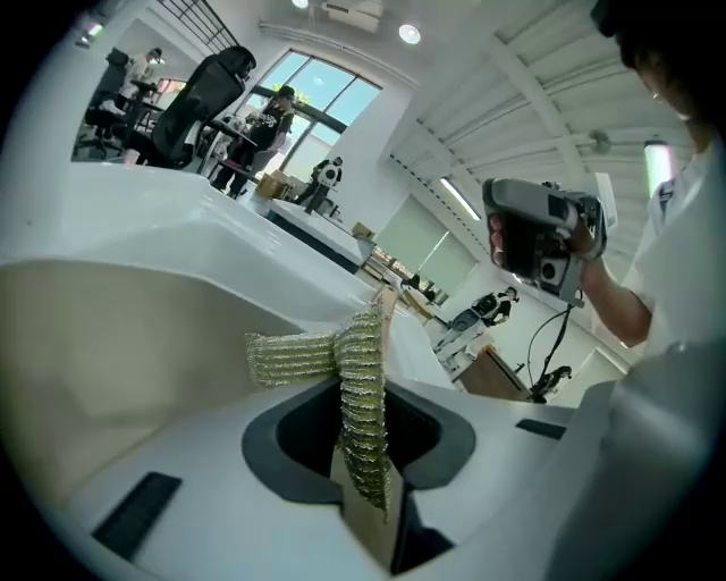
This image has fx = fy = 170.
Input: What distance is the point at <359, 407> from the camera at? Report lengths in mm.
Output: 78 mm
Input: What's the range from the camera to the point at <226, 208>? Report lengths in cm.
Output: 19.6 cm
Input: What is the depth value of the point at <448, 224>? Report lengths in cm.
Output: 462.9 cm
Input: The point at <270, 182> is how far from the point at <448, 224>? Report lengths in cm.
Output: 498.3 cm
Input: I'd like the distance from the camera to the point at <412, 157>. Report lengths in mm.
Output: 3154 mm
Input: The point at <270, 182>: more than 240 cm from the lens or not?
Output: yep
